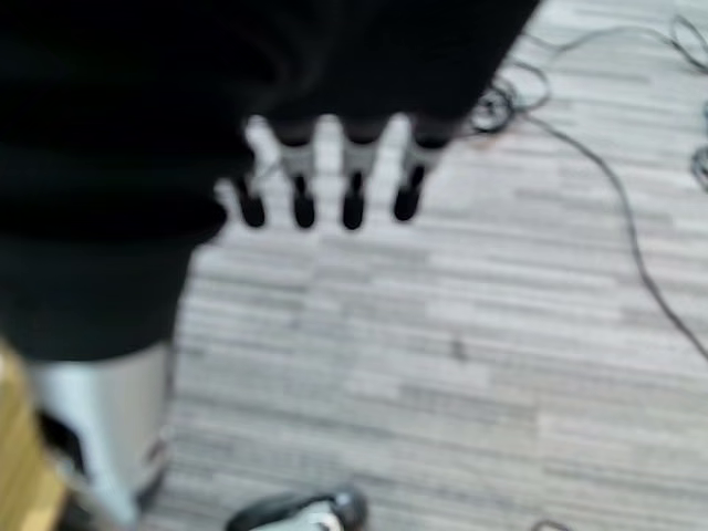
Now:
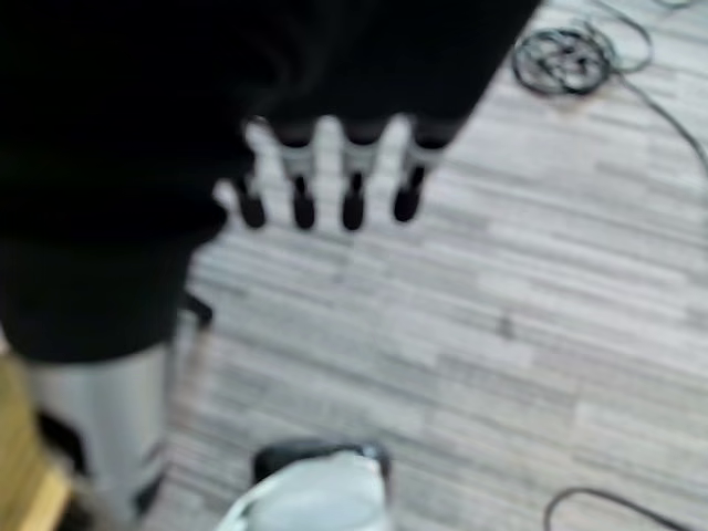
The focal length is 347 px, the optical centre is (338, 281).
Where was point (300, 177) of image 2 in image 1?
on the gripper
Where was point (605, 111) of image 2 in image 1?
[516, 144]
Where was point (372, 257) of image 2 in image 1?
[325, 300]
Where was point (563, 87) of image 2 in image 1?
[475, 129]
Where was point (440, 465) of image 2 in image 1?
[417, 500]
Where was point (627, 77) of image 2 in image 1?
[531, 113]
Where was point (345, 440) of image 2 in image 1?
[318, 491]
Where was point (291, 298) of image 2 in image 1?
[250, 351]
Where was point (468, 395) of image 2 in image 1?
[434, 423]
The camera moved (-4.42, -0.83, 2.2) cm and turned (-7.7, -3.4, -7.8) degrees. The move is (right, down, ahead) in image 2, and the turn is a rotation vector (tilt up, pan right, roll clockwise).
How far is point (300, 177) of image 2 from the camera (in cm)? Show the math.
Match in image 1: it moves with the camera, so can't triangulate
Estimated depth: about 14.6 cm
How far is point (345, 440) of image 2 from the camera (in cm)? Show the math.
Match in image 1: (318, 491)
Lens distortion: small
With the camera's turn undone = (318, 491) rotated by (7.7, 3.4, 7.8) degrees = (316, 428)
Disparity in x = 316 - 345 = -29 px
Pixels from centre = 316 - 338 = -22 px
Depth = (focal length * move right - pixels from centre * move ahead) / disparity = (347 * (-4.42) - (-22) * 2.2) / (-29) = (-1533.74 - (-48.4)) / (-29) = -1485.34 / (-29) = 51.2 cm
